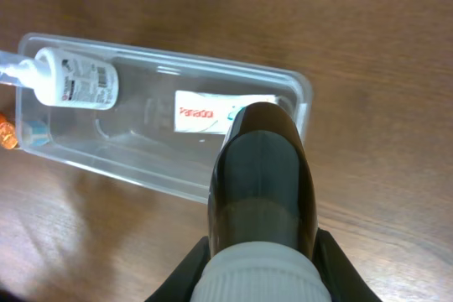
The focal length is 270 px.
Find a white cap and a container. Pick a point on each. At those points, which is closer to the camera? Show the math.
White cap: pixel (262, 272), depth ~ 6.0 cm
Container: pixel (120, 142), depth ~ 39.6 cm
Comparison: 6.0 < 39.6
Closer to the camera: white cap
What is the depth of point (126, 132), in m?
0.392
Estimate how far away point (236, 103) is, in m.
0.306
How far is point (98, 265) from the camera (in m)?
0.431
